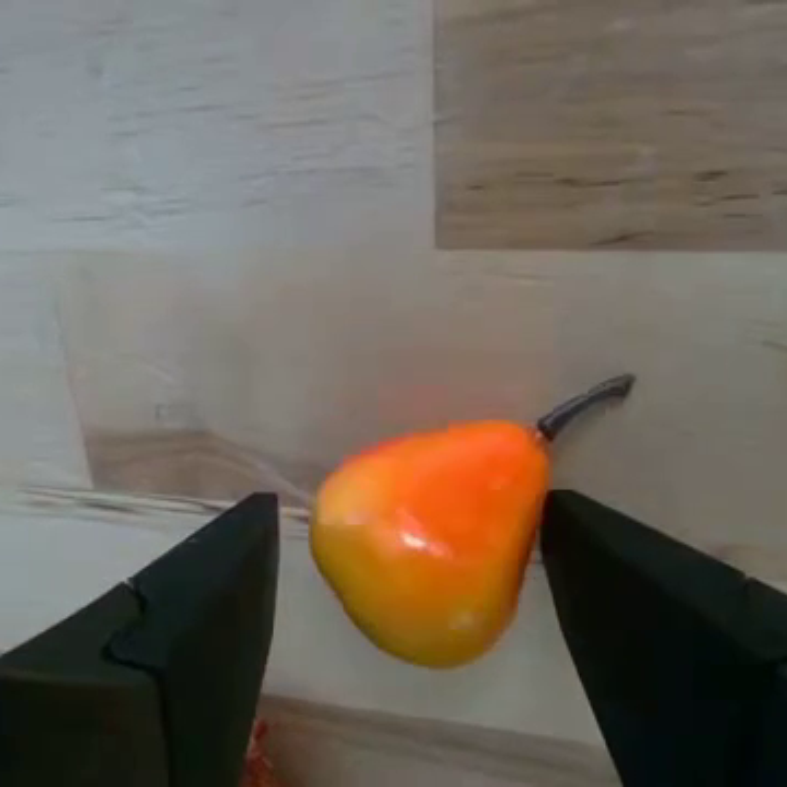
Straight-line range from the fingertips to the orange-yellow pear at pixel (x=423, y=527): 1.7 cm.
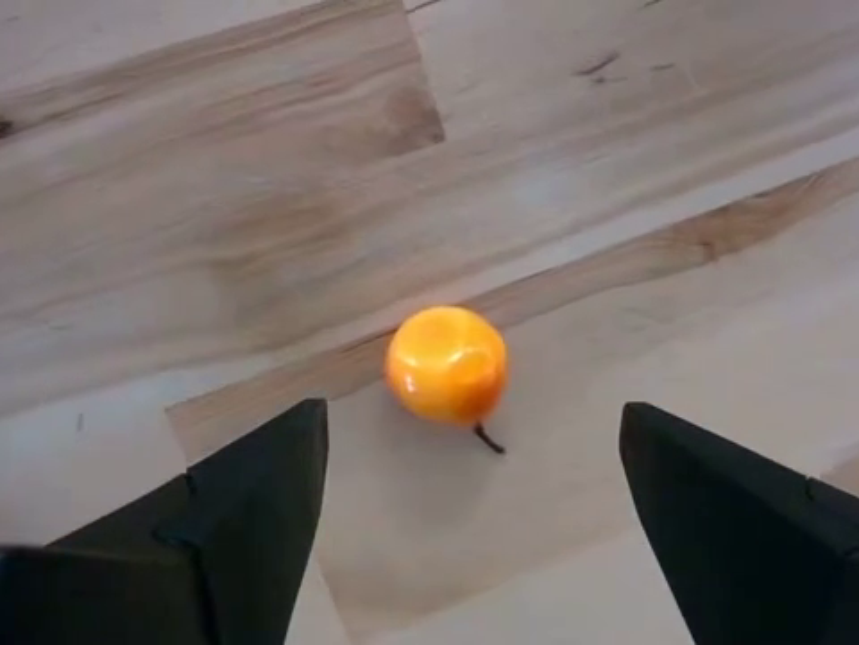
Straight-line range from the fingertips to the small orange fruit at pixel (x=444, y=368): 3.6 cm.
